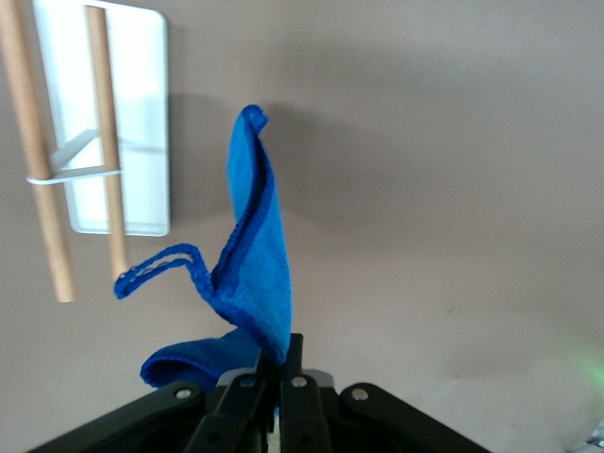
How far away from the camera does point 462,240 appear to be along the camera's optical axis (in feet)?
1.76

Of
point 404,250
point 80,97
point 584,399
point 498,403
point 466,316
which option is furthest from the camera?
point 584,399

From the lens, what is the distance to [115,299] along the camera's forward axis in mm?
487

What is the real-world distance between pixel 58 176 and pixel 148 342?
326 mm

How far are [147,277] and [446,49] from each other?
43.8 centimetres

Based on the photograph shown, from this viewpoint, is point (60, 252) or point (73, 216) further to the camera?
point (73, 216)

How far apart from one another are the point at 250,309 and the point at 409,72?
36.4 centimetres

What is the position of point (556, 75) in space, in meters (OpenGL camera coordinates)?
(0.303, 0.187, -0.437)

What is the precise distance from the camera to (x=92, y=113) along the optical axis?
0.37 meters

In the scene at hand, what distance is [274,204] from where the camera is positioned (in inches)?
6.43

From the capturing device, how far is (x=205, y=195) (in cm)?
43.7

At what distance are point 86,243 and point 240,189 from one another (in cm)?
34.6

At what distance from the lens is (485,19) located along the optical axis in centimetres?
39.2

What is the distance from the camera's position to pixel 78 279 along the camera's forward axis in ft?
1.52

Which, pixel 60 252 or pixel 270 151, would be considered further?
pixel 270 151

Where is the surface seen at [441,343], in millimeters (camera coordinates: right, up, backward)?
(241, -200, -643)

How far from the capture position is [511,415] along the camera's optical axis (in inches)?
31.78

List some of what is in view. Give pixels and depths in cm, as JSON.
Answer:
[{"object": "towel", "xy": [260, 256], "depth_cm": 15.2}, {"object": "white bracket", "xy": [85, 173], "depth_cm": 28.7}]
